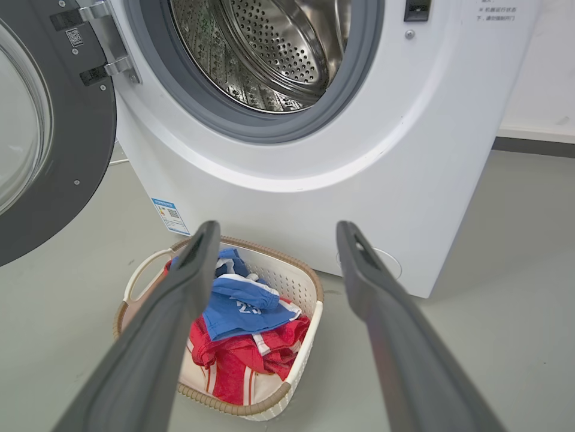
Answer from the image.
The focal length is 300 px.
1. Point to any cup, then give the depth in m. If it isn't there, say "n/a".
n/a
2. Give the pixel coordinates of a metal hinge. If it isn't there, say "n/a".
110,41
